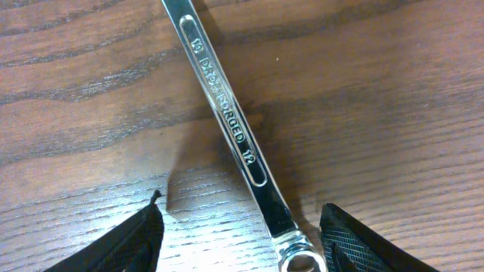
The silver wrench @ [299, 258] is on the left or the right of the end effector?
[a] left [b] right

[b] right

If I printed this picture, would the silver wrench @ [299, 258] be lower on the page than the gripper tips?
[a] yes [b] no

[a] yes

